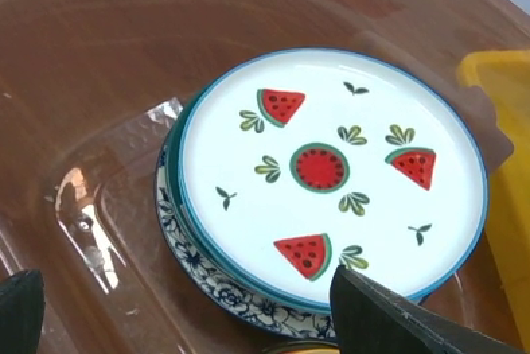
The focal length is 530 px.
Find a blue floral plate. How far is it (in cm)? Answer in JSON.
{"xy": [262, 312], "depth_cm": 34.3}
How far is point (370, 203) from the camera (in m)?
0.35
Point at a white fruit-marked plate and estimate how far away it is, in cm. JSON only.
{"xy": [343, 162], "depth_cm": 36.9}
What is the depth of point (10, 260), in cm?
23.7
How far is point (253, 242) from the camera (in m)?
0.34
